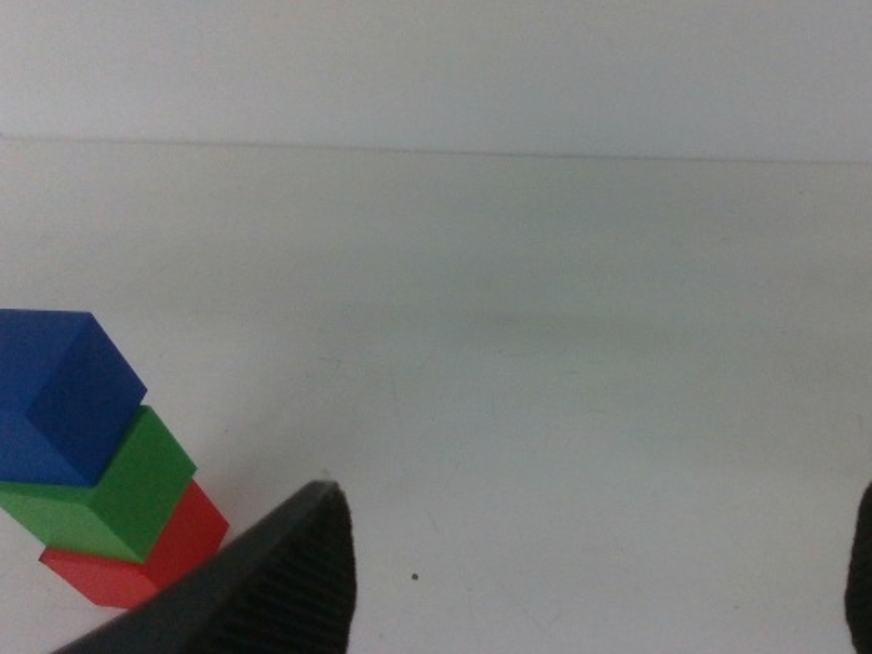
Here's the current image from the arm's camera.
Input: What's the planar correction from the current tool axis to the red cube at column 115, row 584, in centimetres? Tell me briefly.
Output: Slide 20.5 cm to the left and 16.5 cm down.
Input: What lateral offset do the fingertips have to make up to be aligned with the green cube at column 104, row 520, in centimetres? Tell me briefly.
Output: It comes to 18.4 cm to the left.
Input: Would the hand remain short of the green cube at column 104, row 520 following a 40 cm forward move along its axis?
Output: nope
